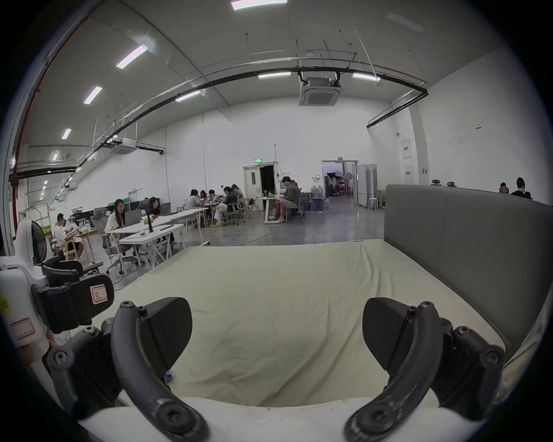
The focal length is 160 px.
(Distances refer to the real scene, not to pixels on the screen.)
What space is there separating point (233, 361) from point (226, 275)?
62.2 centimetres

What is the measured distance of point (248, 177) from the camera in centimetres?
706.6

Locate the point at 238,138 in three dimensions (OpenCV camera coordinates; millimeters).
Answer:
(-1724, -3729, 6664)

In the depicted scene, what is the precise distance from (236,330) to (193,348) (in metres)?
0.184

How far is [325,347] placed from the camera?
1.409 ft

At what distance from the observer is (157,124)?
20.356 feet

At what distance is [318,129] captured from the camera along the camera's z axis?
6.245 m

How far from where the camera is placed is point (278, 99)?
6.070m

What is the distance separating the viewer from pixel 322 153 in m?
6.463

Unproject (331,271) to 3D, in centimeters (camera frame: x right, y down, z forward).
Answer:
(32.9, 30.5, 92.6)

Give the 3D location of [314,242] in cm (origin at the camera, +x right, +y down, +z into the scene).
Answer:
(70.0, 38.2, 292.6)

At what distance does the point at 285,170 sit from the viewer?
6808mm

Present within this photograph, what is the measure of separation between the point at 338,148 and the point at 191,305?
7.358 meters

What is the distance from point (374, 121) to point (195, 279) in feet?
25.153

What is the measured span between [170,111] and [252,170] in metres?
5.036

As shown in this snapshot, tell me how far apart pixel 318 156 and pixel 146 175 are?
955.8 centimetres

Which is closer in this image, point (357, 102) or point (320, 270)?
point (320, 270)

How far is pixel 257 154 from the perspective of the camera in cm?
676.5

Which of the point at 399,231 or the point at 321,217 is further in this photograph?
the point at 321,217

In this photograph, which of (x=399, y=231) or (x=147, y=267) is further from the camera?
(x=147, y=267)

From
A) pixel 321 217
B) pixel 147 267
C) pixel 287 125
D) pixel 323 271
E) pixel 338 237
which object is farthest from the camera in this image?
pixel 287 125

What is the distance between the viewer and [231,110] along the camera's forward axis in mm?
6376

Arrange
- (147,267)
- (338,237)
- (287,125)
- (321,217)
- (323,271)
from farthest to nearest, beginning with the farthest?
(287,125) > (321,217) > (338,237) > (147,267) > (323,271)
